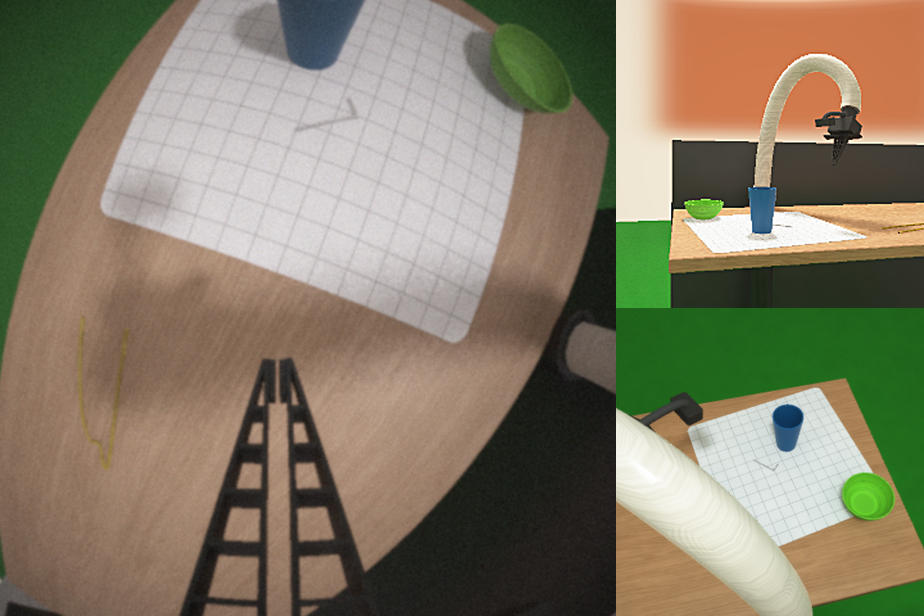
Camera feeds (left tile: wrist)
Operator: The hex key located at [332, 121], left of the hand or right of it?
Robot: right
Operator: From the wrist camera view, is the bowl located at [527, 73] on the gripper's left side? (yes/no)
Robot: no
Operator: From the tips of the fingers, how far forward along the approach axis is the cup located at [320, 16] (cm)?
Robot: 16.9 cm
